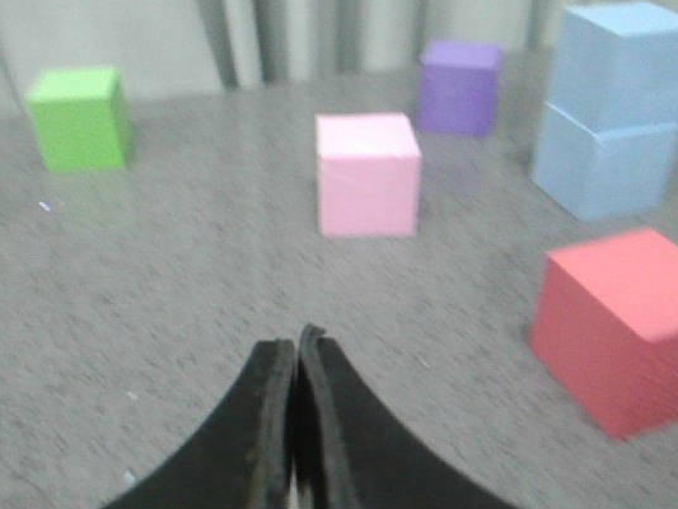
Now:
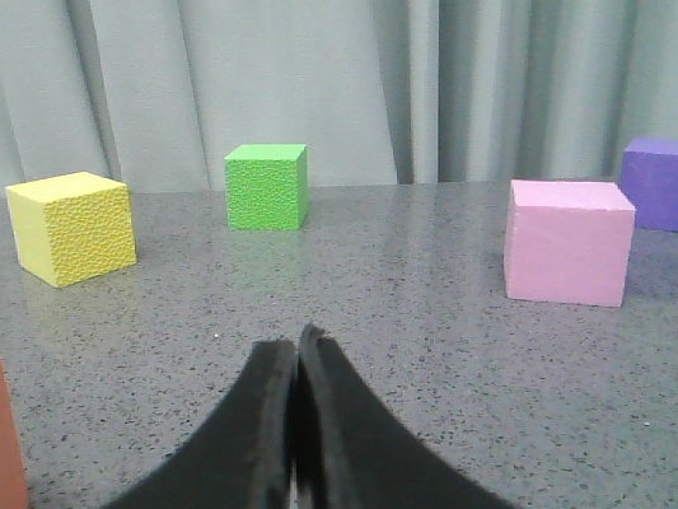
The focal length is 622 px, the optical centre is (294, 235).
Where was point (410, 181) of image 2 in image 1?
[233, 83]
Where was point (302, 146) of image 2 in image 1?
[113, 73]
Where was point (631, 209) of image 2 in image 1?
[415, 153]
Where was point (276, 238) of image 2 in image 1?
[101, 181]
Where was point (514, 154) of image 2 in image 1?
[333, 43]
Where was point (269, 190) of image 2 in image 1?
[84, 130]
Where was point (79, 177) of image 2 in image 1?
out of view
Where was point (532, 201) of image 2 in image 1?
[335, 147]
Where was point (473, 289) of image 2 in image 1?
[293, 229]
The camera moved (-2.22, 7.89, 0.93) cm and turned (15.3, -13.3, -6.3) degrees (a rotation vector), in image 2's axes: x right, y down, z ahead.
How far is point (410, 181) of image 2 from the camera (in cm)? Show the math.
Same point in image 1: (233, 83)
Lens distortion: small
With the camera's turn undone = (233, 83) rotated by (-15.3, 13.3, 6.3) degrees = (386, 254)
Disparity in y = 254 - 181 = 73 px
Pixels from centre = 254 - 235 = 19 px
Depth = (focal length * move down - pixels from centre * move ahead) / disparity = (622 * 7.89 - 19 * 0.93) / 73 = (4907.58 - 17.67) / 73 = 4889.91 / 73 = 67.0 cm
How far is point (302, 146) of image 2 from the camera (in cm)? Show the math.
Same point in image 1: (113, 73)
Lens distortion: small
With the camera's turn undone = (113, 73) rotated by (-15.3, 13.3, 6.3) degrees = (275, 236)
Disparity in y = 236 - 146 = 90 px
Pixels from centre = 236 - 235 = 1 px
Depth = (focal length * move down - pixels from centre * move ahead) / disparity = (622 * 7.89 - 1 * 0.93) / 90 = (4907.58 - 0.93) / 90 = 4906.65 / 90 = 54.5 cm
